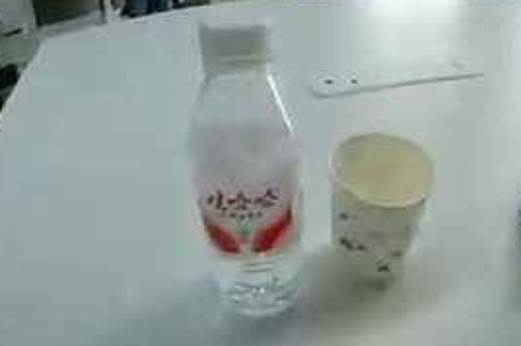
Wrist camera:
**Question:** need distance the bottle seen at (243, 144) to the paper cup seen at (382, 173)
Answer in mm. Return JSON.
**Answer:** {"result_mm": 125}

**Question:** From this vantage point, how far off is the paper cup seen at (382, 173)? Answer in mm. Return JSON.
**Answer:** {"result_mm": 270}

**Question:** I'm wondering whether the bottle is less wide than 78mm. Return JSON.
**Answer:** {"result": true}

